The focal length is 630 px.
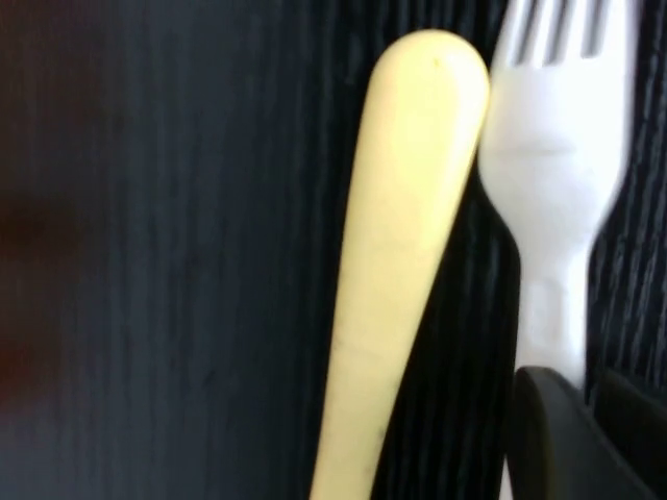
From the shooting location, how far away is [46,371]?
152mm

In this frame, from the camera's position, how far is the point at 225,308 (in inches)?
5.59

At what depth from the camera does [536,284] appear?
124 millimetres

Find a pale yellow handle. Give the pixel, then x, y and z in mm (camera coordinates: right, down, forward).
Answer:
(401,260), at (14, 1, 125)

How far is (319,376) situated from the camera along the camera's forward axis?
141 millimetres

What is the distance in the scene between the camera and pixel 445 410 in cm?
13.6

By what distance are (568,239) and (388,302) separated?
0.120 ft

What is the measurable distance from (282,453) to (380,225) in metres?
0.059

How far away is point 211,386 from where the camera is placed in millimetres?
145

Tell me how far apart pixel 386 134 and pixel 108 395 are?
0.292ft

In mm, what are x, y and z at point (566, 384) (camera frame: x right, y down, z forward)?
(39, 21, 103)

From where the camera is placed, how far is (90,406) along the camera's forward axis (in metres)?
0.151

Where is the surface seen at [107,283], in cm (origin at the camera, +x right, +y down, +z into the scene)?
(-5.1, 0.6, 14.6)

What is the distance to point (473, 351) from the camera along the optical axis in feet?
0.435

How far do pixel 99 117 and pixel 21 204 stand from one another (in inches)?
1.12

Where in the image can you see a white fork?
[547, 156]
